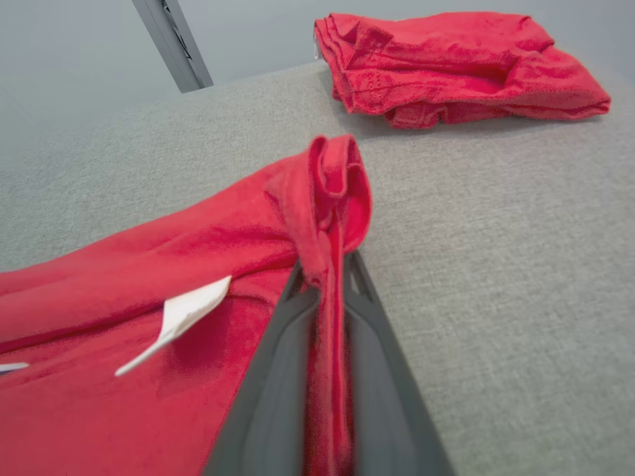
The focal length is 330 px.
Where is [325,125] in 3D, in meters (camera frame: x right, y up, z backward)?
(0.006, 0.078, -0.225)

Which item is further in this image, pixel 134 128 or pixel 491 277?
pixel 134 128

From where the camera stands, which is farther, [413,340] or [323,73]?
[323,73]

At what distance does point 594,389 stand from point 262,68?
25.02 inches

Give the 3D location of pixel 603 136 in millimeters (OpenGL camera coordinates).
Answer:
(167, 59, -175)

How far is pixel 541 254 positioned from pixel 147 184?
0.748 ft

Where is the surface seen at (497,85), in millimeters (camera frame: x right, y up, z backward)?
(102, 87, -177)

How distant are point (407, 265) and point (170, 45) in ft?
2.000

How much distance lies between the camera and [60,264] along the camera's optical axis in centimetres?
16.1

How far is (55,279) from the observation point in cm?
15.6

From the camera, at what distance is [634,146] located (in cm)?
16.6

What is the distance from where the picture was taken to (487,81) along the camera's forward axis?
0.178m

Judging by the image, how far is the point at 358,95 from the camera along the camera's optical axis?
0.603ft

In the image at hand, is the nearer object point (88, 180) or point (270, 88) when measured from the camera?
point (88, 180)

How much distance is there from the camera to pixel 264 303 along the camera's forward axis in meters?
0.131

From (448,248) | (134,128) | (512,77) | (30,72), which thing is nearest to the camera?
(448,248)

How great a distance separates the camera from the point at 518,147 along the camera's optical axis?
0.587 feet

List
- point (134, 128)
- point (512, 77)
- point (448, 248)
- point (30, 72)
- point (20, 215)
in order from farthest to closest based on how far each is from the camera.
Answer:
point (30, 72) → point (134, 128) → point (20, 215) → point (512, 77) → point (448, 248)

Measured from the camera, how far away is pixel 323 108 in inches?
9.58

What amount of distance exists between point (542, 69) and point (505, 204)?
8.7 centimetres

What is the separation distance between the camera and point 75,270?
0.156 metres

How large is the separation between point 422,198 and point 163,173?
0.169 meters

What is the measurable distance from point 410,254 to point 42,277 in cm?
17.5
